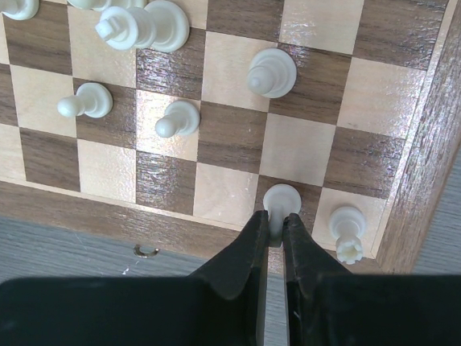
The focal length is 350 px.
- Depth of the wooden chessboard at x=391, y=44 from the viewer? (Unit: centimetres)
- The distance from the camera to the wooden chessboard at x=391, y=44 is 13.8 cm.
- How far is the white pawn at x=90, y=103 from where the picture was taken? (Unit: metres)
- The estimated depth of the white pawn at x=90, y=103 from the camera is 0.152 m.
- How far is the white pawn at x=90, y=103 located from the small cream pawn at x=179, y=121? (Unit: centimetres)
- The Euclidean distance from the white pawn at x=90, y=103 to the small cream pawn at x=179, y=121 measures 4.2 cm.
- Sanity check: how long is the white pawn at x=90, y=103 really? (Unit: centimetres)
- A ruler laid along the white pawn at x=90, y=103 would read about 2.2 cm.
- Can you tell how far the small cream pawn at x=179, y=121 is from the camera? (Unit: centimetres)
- Looking through the camera, the small cream pawn at x=179, y=121 is about 14.8 cm away.
